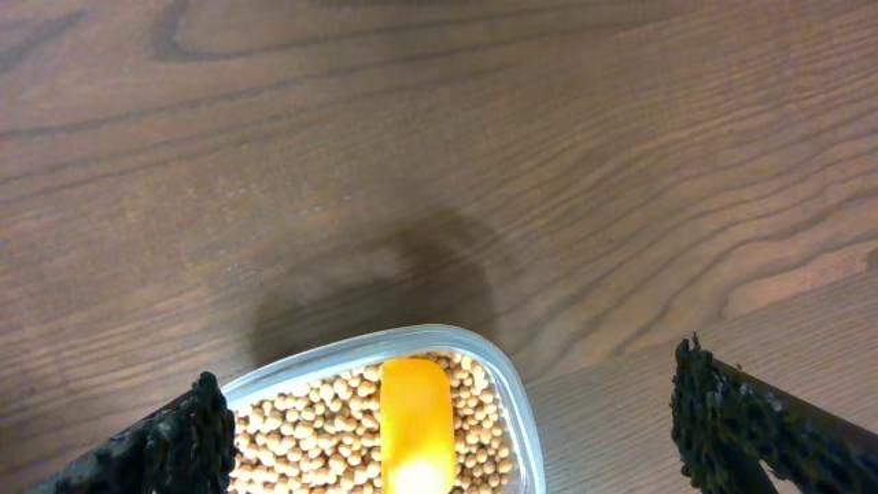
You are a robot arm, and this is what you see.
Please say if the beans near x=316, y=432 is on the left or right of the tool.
left
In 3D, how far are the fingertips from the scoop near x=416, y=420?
~9.6 centimetres
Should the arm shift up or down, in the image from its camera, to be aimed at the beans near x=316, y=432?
down
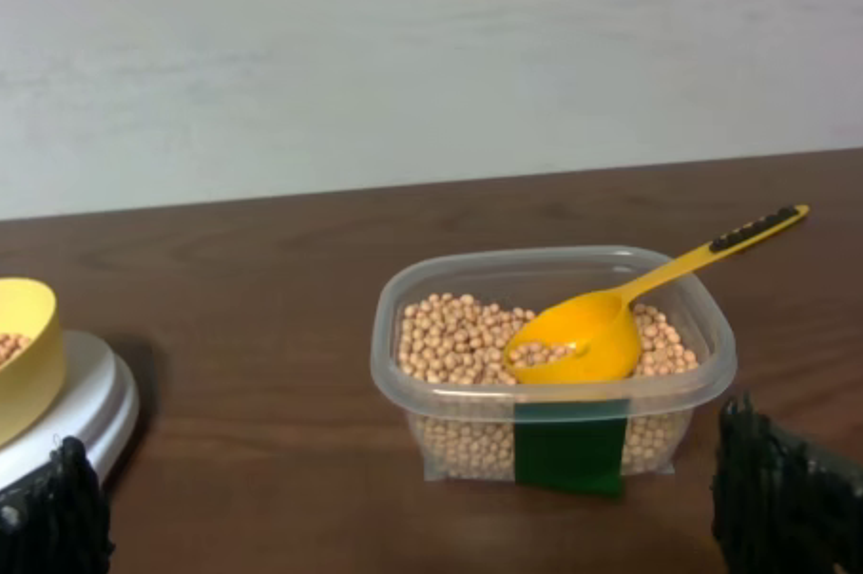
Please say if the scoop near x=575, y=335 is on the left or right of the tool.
right
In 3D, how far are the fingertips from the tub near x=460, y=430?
~18.3 centimetres
